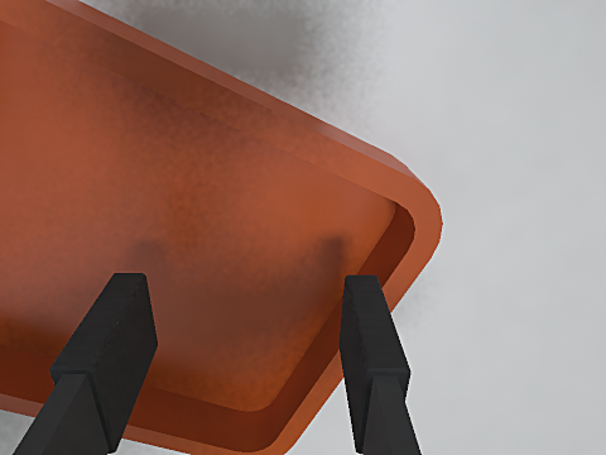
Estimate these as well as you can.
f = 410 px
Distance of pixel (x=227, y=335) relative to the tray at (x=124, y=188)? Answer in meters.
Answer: 0.064 m
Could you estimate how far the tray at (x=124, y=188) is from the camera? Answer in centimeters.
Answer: 12.0 cm
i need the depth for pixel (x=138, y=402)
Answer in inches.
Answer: 5.9 in
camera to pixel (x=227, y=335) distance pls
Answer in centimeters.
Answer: 14.9 cm
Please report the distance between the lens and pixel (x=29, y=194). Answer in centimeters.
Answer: 11.8 cm
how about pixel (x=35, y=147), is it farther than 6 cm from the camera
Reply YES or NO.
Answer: YES
